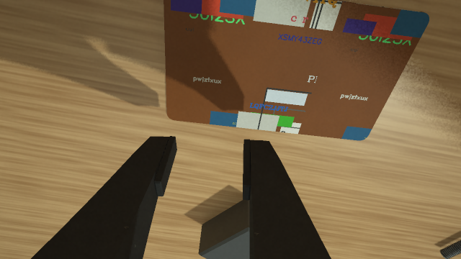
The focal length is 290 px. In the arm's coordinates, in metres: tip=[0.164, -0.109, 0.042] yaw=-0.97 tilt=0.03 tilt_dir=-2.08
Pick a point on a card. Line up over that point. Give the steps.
Card: pixel (286, 63)
Where the gripper would land: (213, 118)
Error right in the picture: about 0.027 m
Error up in the picture: about 0.025 m
Picture right, in the arm's axes = (cos(yaw), sin(yaw)) = (cos(-0.97), sin(-0.97)) = (0.565, -0.825)
Picture up, in the arm's axes = (-sin(yaw), cos(yaw)) = (0.825, 0.565)
Move = error right * picture right + error up * picture up = 0.027 * (0.565, -0.825) + 0.025 * (0.825, 0.565) = (0.036, -0.008) m
Goal = tip + move = (0.164, -0.109) + (0.036, -0.008) = (0.200, -0.117) m
Length of the move = sqrt(0.036^2 + (-0.008)^2) = 0.037 m
Lined up before the move (within 0.02 m)? 0.037 >= 0.02, so no
